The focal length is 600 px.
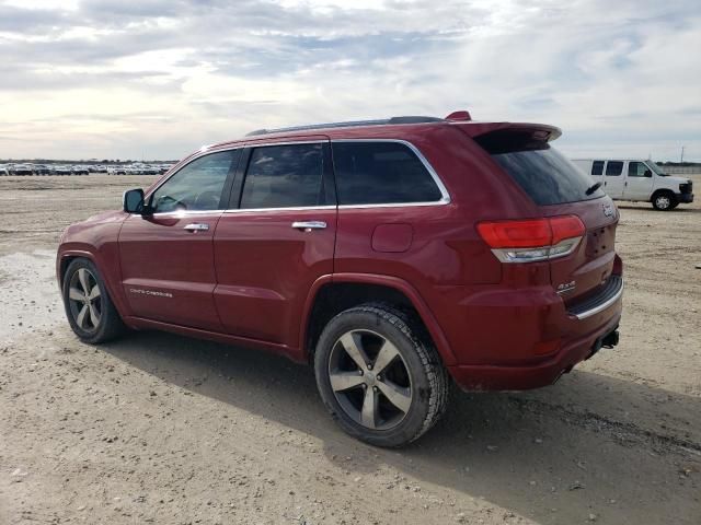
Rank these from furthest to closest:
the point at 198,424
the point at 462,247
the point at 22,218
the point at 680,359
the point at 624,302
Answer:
the point at 22,218
the point at 624,302
the point at 680,359
the point at 198,424
the point at 462,247

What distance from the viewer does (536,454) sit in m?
3.42

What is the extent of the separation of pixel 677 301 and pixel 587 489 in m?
4.54

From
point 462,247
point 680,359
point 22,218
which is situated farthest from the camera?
point 22,218

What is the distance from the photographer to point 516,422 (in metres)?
3.82

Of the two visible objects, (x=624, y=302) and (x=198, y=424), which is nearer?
(x=198, y=424)

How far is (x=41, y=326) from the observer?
233 inches

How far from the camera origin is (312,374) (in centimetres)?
470

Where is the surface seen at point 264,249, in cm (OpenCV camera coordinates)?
(-56, -8, 389)

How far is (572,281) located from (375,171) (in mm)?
1276

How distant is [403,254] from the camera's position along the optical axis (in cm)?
324

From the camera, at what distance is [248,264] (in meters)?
4.00

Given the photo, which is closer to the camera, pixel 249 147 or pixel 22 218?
pixel 249 147

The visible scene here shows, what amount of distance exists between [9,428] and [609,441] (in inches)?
145

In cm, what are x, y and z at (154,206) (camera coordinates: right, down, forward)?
(-156, -45, 477)

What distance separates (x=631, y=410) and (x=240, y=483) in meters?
2.56

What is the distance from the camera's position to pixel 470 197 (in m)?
3.13

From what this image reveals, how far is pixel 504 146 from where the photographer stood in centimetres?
336

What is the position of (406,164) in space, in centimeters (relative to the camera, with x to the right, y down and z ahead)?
(32, -56, 343)

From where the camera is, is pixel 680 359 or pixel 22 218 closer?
pixel 680 359

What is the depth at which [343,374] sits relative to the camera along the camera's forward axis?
361 cm

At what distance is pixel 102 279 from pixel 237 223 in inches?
71.4

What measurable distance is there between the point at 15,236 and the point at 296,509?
1220 cm
